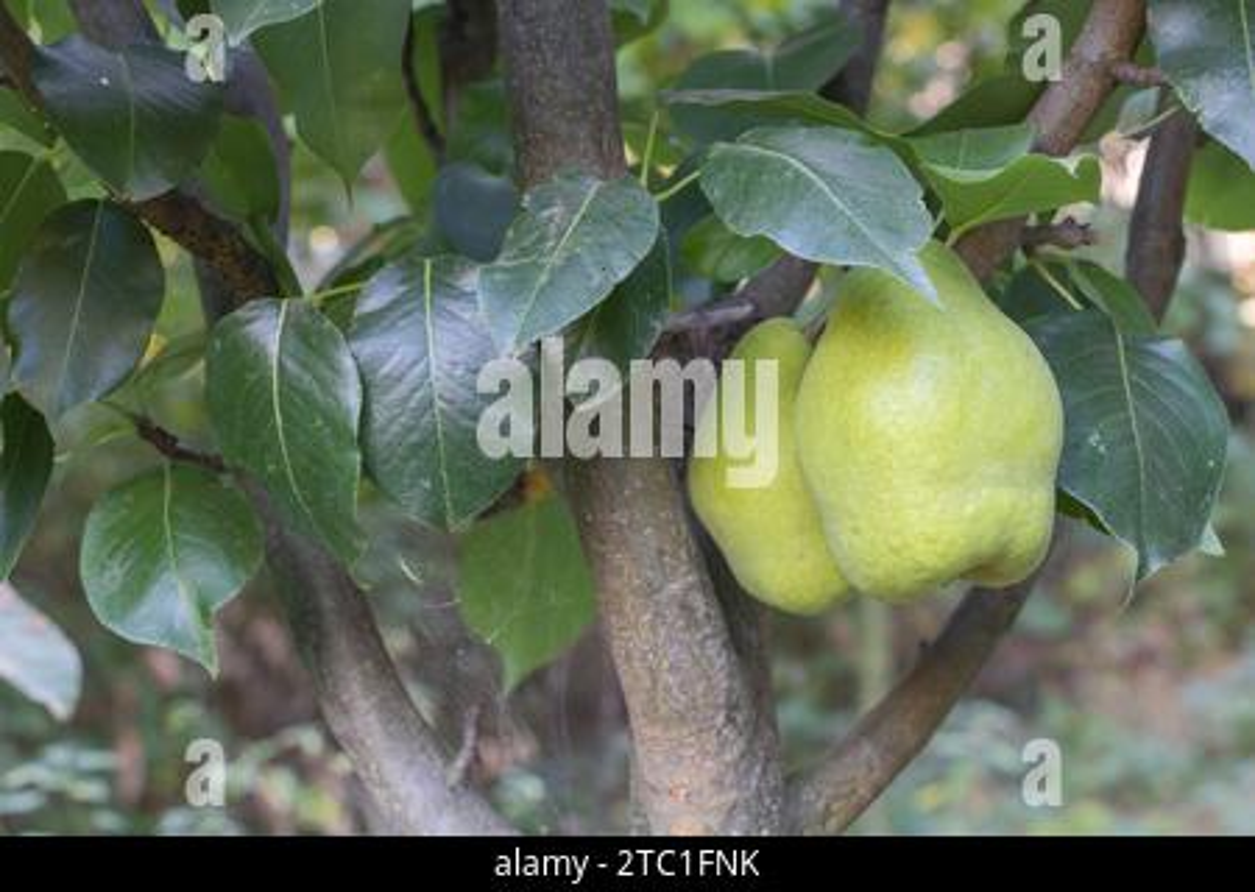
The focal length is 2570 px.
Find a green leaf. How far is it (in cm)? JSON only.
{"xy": [428, 391], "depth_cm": 75.9}
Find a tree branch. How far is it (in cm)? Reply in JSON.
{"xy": [1161, 210], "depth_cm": 96.8}
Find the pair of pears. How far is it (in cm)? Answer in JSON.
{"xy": [891, 450], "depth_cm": 74.6}
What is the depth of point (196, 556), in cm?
82.1
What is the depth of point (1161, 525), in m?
0.776
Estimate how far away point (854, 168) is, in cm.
73.2
